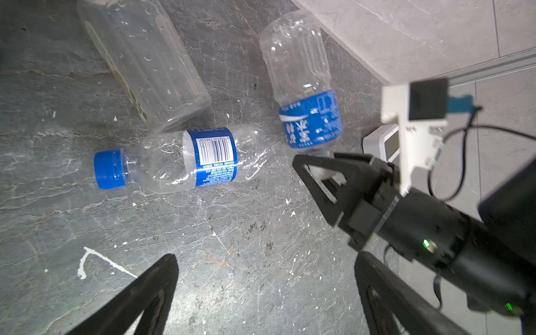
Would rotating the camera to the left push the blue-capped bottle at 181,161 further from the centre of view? no
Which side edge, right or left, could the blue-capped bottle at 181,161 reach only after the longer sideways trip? right
